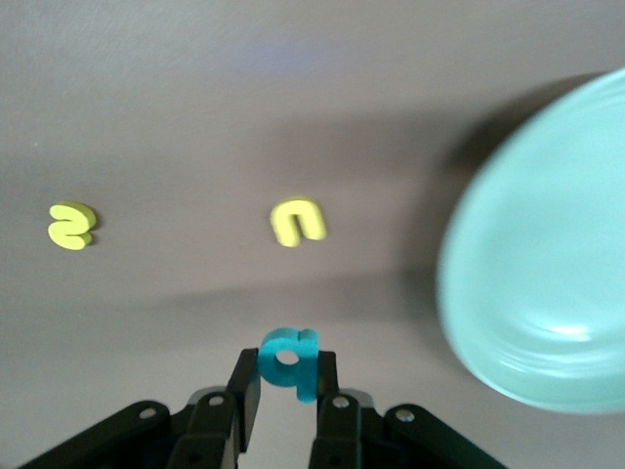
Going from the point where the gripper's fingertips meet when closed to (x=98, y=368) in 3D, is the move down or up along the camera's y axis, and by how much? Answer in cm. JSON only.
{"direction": "down", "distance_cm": 2.7}

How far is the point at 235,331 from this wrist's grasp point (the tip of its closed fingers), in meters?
0.08

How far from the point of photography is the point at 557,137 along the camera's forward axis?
0.605ft

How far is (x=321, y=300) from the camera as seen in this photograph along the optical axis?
22.6cm

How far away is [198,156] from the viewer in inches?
7.55

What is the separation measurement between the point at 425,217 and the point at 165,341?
6.87 inches

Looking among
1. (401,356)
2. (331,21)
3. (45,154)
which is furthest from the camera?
(401,356)

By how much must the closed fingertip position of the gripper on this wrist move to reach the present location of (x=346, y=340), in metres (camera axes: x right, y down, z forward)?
(0.030, 0.006, 0.074)

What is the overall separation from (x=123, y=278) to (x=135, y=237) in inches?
1.12

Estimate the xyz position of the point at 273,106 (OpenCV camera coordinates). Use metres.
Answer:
(-0.020, -0.063, 0.183)

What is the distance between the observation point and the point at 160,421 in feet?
0.35

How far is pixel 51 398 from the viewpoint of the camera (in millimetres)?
254

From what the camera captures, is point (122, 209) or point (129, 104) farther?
point (122, 209)

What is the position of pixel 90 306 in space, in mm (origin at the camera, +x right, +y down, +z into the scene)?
(-135, 42, 226)

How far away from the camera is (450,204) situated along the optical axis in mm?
203

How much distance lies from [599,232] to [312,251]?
0.524ft

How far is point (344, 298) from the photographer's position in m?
0.23

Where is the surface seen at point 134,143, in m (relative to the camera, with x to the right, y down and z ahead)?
(-0.091, -0.047, 0.189)

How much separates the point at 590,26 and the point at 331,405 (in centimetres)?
19.7

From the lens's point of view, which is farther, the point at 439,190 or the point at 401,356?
the point at 401,356

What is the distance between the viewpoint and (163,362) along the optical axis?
0.24 m

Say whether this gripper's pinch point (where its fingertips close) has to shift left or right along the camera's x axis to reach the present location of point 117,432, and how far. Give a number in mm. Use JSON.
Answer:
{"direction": "left", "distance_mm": 43}

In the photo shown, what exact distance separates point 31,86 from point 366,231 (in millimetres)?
179

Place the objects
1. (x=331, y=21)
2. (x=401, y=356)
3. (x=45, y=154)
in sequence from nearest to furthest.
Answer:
1. (x=331, y=21)
2. (x=45, y=154)
3. (x=401, y=356)

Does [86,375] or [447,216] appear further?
[86,375]

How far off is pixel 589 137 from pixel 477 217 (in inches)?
2.63

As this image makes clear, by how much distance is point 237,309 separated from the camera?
0.746ft
